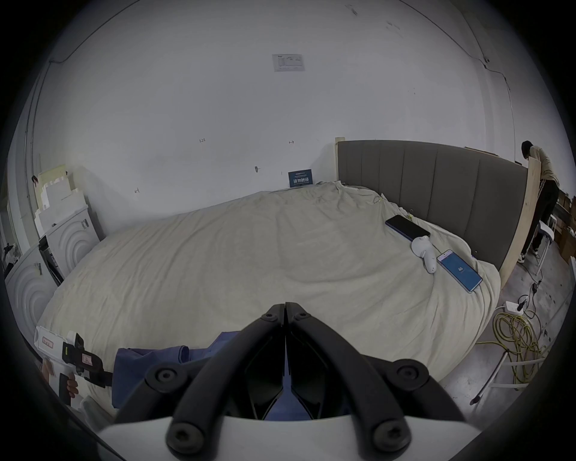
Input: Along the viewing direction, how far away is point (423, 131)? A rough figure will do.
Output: around 1218 mm
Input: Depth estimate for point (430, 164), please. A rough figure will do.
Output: around 414 mm
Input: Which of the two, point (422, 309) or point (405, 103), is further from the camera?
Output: point (405, 103)
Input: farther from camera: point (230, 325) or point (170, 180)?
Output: point (170, 180)
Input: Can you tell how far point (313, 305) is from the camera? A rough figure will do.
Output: around 331 mm
